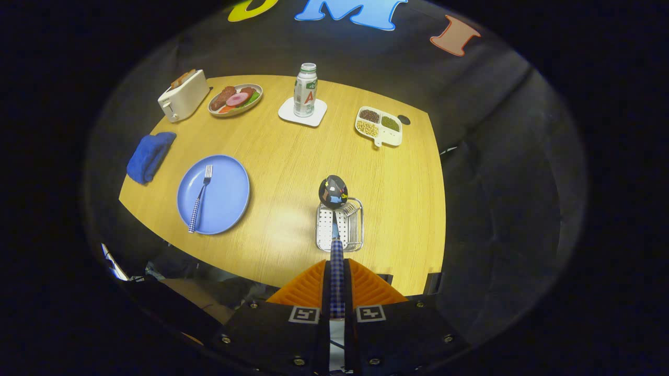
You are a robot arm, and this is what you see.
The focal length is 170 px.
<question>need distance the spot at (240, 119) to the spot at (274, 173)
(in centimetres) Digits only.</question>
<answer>26.4</answer>
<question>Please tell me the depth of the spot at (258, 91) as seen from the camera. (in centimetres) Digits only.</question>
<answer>45.8</answer>
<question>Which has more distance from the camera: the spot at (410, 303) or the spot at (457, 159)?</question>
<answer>spot at (457, 159)</answer>
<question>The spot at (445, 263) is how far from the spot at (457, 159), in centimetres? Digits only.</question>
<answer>50.8</answer>
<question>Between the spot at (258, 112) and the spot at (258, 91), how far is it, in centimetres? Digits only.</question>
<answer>13.7</answer>
